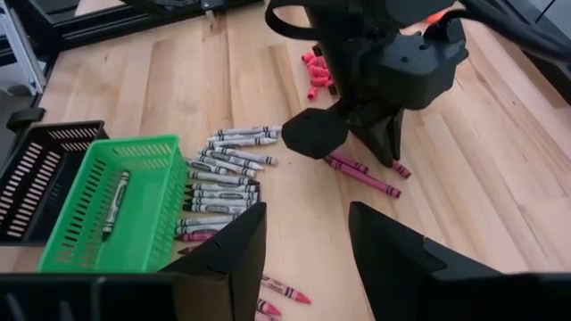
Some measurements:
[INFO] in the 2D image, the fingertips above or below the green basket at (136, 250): above
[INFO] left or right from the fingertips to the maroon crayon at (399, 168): right
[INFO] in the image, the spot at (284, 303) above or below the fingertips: below
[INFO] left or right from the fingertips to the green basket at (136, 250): left
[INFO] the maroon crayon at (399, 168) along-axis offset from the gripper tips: 196 mm
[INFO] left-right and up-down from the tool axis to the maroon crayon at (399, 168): right: 115 mm, down: 61 mm
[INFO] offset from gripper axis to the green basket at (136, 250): left: 173 mm, down: 147 mm
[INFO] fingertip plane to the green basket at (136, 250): 168 mm
